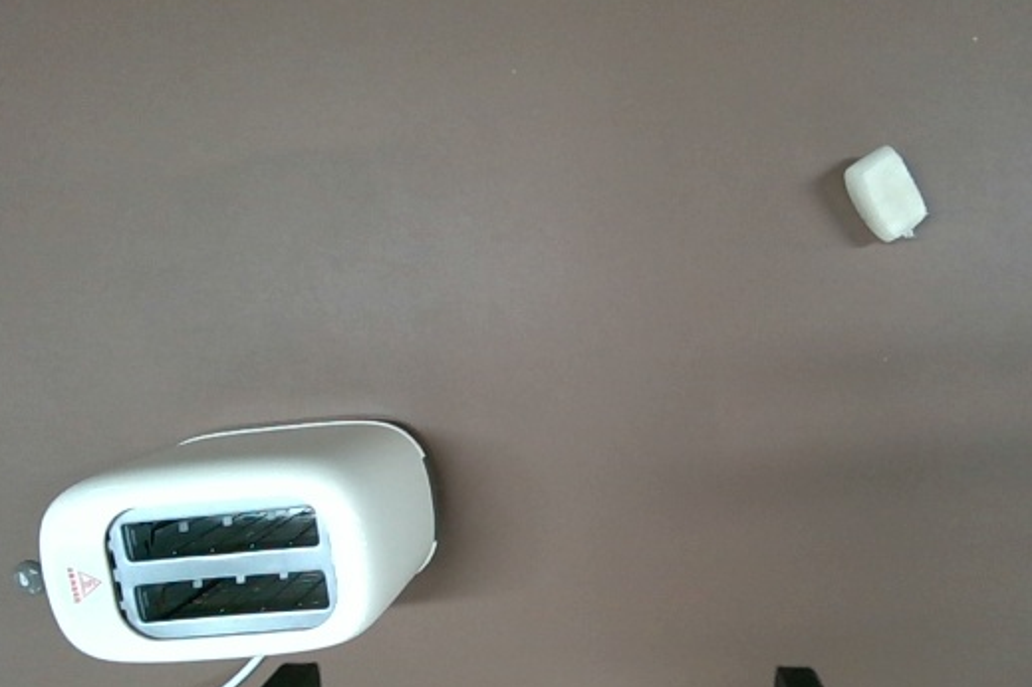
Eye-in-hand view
If the bun at (888, 191) and the toaster at (233, 564) got mixed up and traded places, where would the bun at (888, 191) sit relative to the toaster at (233, 564) afterward, right or left? Left
Ranking the objects by how close they appear to the image's bottom edge, closest first, does the toaster at (233, 564) rank above the bun at (888, 191)? Yes
If the toaster at (233, 564) were packed so it is in the same image column as the bun at (888, 191), would that mean pushing it left? No
